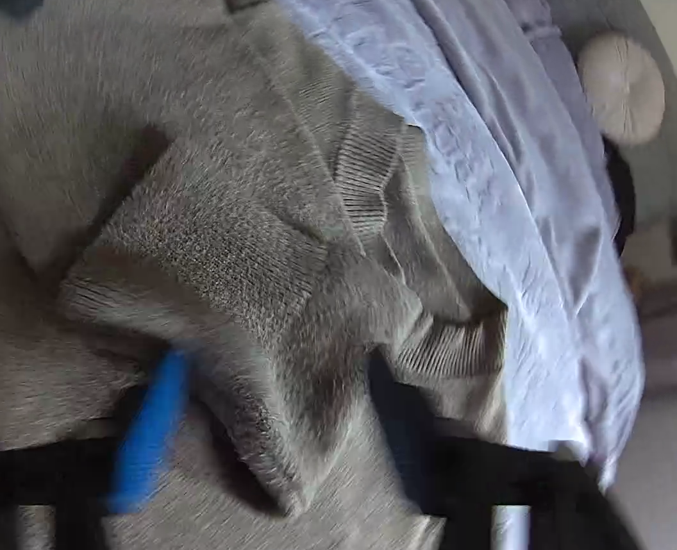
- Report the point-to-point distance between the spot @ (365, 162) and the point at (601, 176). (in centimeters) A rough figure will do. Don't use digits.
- one hundred eighteen centimetres
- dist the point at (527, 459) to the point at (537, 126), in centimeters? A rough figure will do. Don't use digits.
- fifty-one centimetres
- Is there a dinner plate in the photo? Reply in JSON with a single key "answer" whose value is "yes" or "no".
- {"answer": "no"}
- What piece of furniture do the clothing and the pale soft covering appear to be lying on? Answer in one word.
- Bed
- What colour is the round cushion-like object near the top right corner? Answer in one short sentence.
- It is cream.
